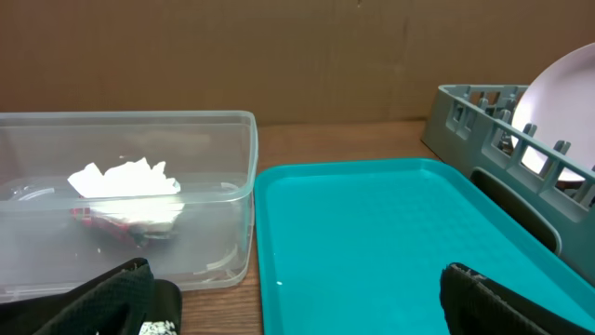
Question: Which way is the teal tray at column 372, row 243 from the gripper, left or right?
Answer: Pretty sure it's right.

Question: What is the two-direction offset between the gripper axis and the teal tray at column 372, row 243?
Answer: It's 0.082 metres to the right and 0.150 metres down.

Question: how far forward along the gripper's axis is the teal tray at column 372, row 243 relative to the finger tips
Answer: Looks like 0.194 metres.

